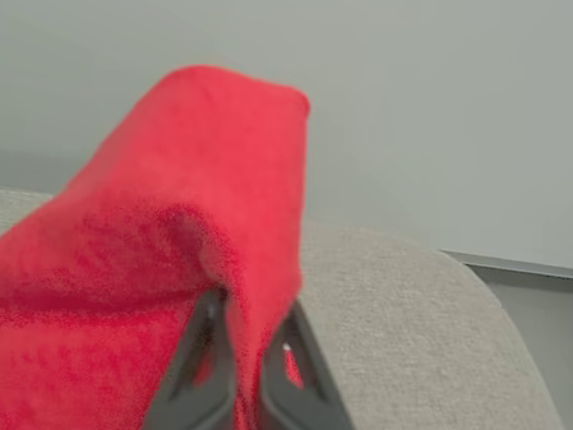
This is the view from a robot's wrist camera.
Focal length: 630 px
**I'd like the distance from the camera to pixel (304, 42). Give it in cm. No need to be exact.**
Close to 59 cm.

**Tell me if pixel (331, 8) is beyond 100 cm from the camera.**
no

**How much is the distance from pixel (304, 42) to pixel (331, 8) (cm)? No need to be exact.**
Around 4 cm, point to point.

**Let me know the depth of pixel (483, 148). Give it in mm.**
Pixel (483, 148) sits about 723 mm away.

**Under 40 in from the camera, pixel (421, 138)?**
yes

